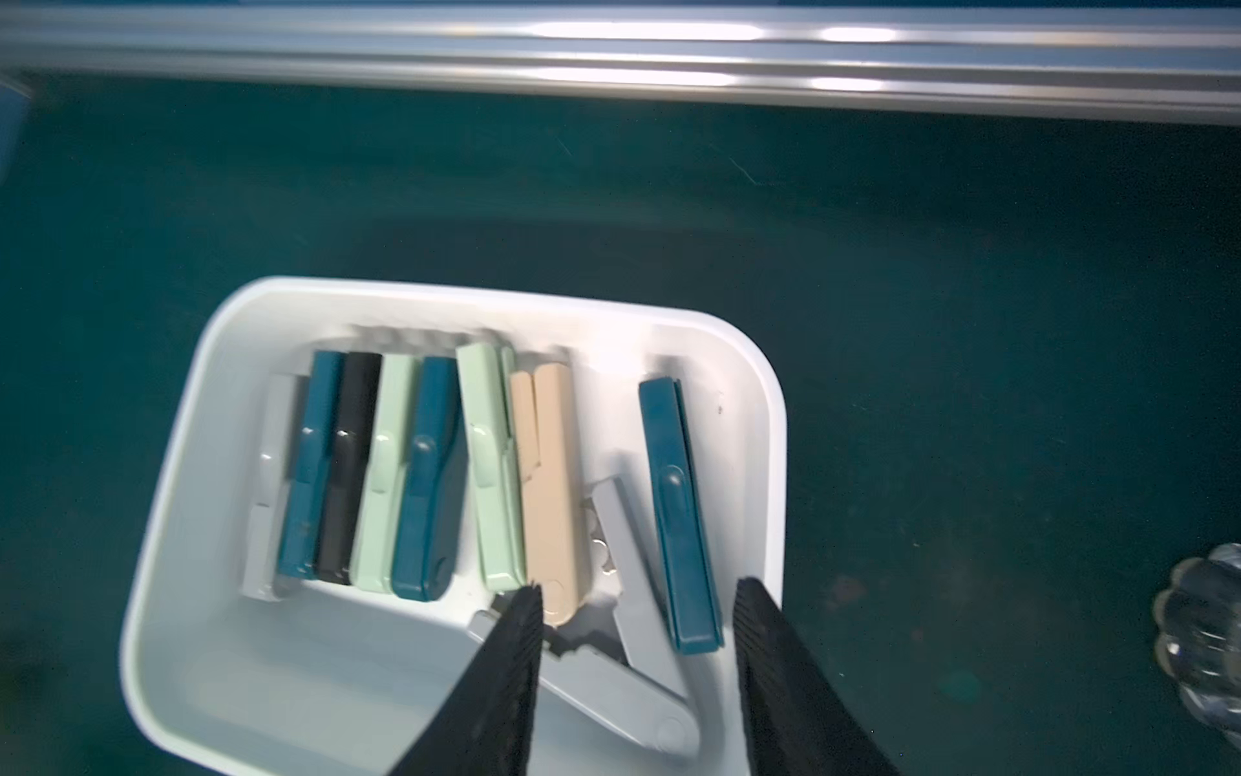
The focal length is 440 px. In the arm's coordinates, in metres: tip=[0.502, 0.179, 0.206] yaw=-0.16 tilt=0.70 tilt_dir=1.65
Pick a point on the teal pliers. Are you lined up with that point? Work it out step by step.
Teal pliers: at (677, 511)
Where the gripper would land if it went straight down: (682, 537)
Offset right in the image ≈ -0.003 m
Offset up in the image ≈ 0.013 m
Image right, in the arm's axes = (cos(yaw), sin(yaw)) = (cos(-0.16), sin(-0.16)) = (0.987, -0.159)
Image up, in the arm's axes = (-sin(yaw), cos(yaw)) = (0.159, 0.987)
Move = offset right × image right + offset up × image up = -0.003 × (0.987, -0.159) + 0.013 × (0.159, 0.987) = (-0.001, 0.013) m
Target = tip + move = (0.502, 0.179) + (-0.001, 0.013) = (0.501, 0.192) m
Distance to move = √((-0.001)² + 0.013²) = 0.013 m
Lined up (within 0.02 m)? 0.013 < 0.02, so yes
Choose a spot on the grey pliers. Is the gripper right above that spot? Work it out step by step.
Grey pliers: at (605, 692)
Where the gripper would land if it went straight down: (682, 537)
Offset right in the image ≈ -0.046 m
Offset up in the image ≈ -0.079 m
Image right, in the arm's axes = (cos(yaw), sin(yaw)) = (cos(-0.16), sin(-0.16)) = (0.987, -0.159)
Image up, in the arm's axes = (-sin(yaw), cos(yaw)) = (0.159, 0.987)
Move = offset right × image right + offset up × image up = -0.046 × (0.987, -0.159) + (-0.079) × (0.159, 0.987) = (-0.058, -0.071) m
Target = tip + move = (0.502, 0.179) + (-0.058, -0.071) = (0.444, 0.108) m
Distance to move = √((-0.058)² + (-0.071)²) = 0.092 m
Lined up (within 0.02 m)? 0.092 ≥ 0.02, so no
